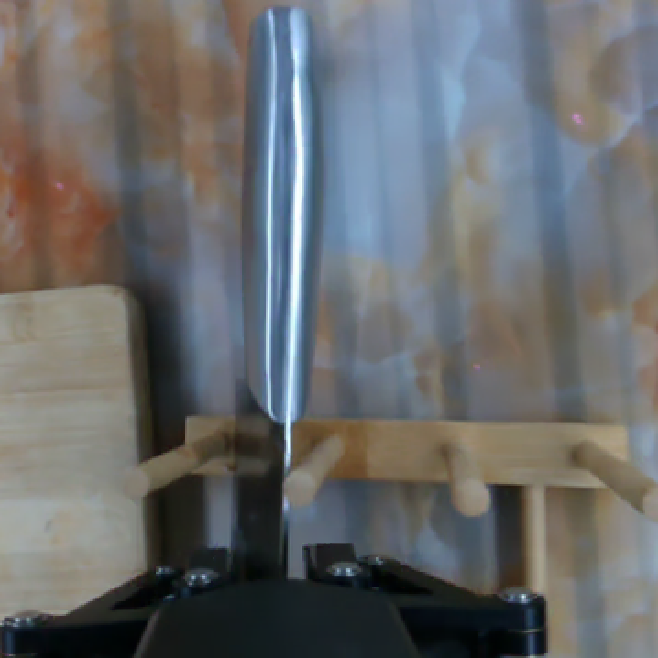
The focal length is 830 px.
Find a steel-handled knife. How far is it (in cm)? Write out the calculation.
Position in the image: (279, 235)
Edge pixels: (245, 292), (316, 294)
Apparent span = √((316 - 245)² + (294 - 292)²) = 71 px
Physical span ≈ 2.1 cm
Depth = focal length × physical span / apparent span = 830 × 2.1 / 71 = 24.5 cm
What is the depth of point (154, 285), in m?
0.330
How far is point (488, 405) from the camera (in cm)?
30.7
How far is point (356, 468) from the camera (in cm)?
29.8
